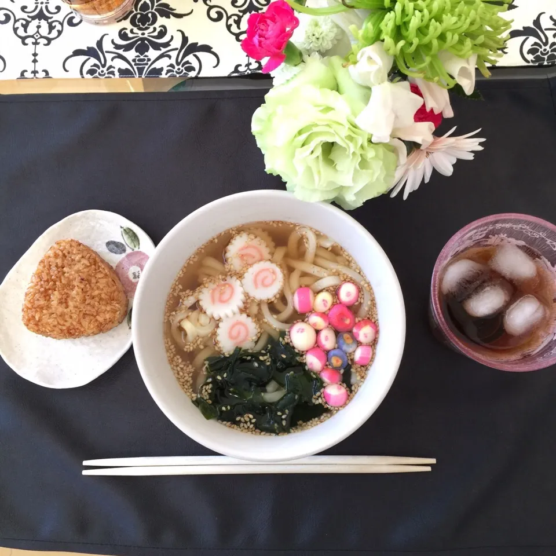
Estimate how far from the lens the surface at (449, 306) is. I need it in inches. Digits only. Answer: 15.2
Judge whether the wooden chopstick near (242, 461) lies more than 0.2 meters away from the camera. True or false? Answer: true
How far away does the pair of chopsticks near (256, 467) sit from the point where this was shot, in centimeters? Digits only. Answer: 40.1
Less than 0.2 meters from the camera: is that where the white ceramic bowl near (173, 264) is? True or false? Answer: false
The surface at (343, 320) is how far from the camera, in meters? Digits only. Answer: 0.409
